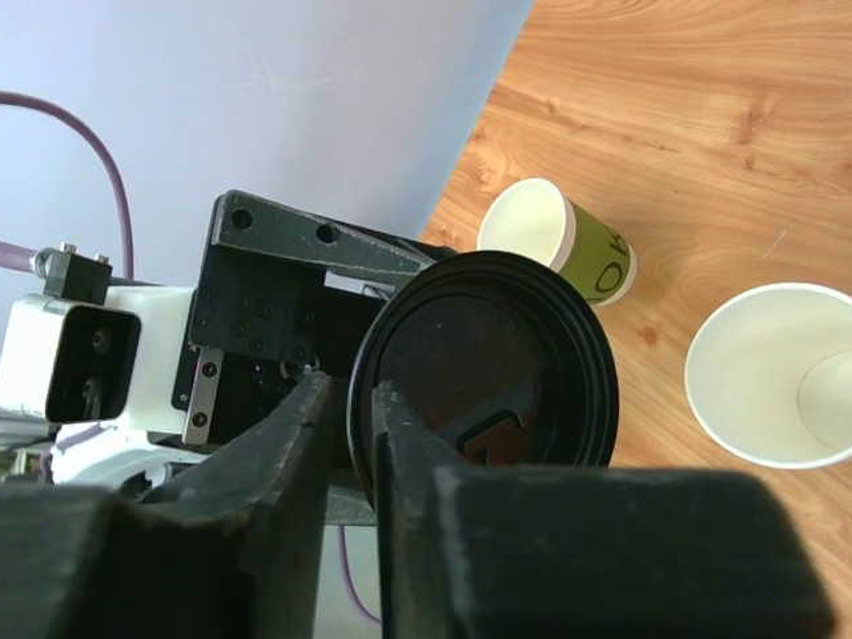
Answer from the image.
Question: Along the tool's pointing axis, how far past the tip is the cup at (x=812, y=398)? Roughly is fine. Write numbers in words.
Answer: ten centimetres

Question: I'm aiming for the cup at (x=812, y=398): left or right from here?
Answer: right

